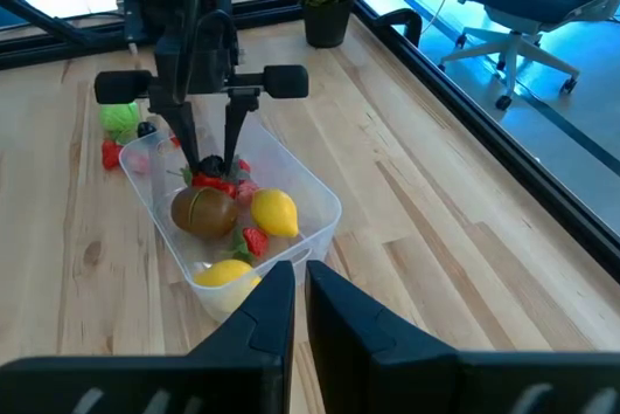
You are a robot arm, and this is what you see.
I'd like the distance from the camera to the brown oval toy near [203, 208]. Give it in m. Around 0.356 meters.
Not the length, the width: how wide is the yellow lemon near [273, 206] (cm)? Around 4.1 centimeters.
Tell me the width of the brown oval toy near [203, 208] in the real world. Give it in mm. Around 63 millimeters.
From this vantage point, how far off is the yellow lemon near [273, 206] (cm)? Around 33.1 centimeters.
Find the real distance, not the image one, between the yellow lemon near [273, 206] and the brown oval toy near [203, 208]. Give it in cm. Around 7.0 centimeters.
